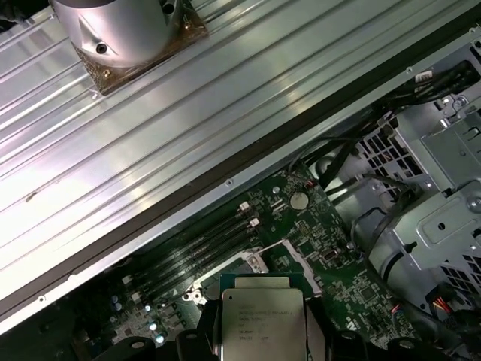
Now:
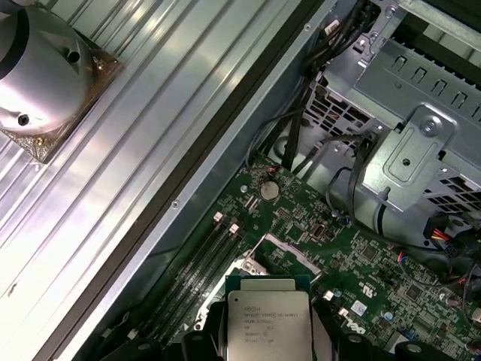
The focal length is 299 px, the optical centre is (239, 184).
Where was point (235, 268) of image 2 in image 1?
[240, 259]
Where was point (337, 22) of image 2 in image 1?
[430, 73]
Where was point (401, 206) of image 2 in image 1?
[421, 264]
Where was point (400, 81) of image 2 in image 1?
[466, 150]
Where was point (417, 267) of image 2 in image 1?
[406, 324]
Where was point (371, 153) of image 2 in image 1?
[411, 205]
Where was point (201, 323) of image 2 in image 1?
[190, 294]
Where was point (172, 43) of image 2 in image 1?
[260, 30]
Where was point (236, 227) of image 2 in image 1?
[257, 222]
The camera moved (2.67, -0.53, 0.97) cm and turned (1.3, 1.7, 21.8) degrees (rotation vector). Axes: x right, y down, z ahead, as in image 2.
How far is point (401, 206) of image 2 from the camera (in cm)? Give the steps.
Same point in image 1: (421, 264)
Lens distortion: small
Corrected for the turn = (421, 264) rotated by (-1.3, -1.7, -21.8) degrees = (427, 199)
Shift in x = 427 - 401 = 26 px
Pixels from centre = 427 - 239 = 188 px
Depth = (focal length · move right - pixels from centre · move ahead) / shift = (299 · 2.67 - 188 · 0.97) / 26 = (798.33 - 182.36) / 26 = 615.97 / 26 = 23.7 cm
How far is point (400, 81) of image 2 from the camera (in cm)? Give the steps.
Same point in image 1: (466, 150)
Lens distortion: small
Corrected for the turn = (466, 150) rotated by (-1.3, -1.7, -21.8) degrees = (425, 79)
Shift in x = 425 - 400 = 25 px
Pixels from centre = 425 - 239 = 186 px
Depth = (focal length · move right - pixels from centre · move ahead) / shift = (299 · 2.67 - 186 · 0.97) / 25 = (798.33 - 180.42) / 25 = 617.91 / 25 = 24.7 cm
